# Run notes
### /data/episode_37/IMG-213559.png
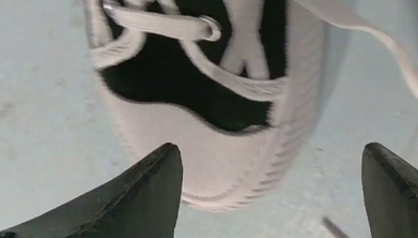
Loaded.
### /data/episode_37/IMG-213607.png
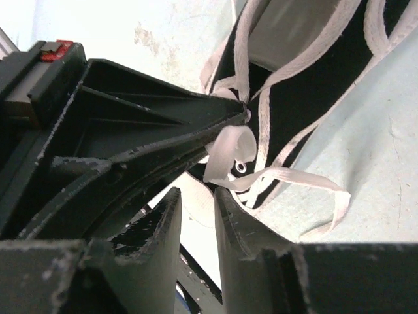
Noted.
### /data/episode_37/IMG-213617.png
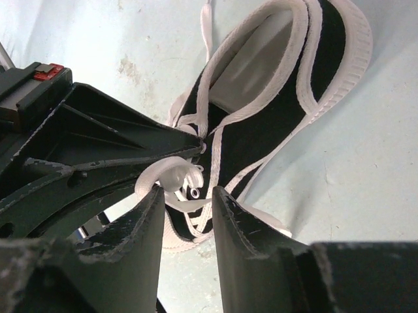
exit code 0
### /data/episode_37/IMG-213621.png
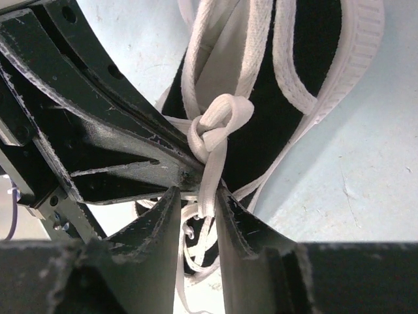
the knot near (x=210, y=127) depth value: 5 inches
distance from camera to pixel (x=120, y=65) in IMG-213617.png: 12 inches
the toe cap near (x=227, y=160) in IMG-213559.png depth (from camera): 7 inches
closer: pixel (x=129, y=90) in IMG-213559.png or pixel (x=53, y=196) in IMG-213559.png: Pixel (x=129, y=90) in IMG-213559.png
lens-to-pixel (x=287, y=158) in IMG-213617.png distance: 9 inches
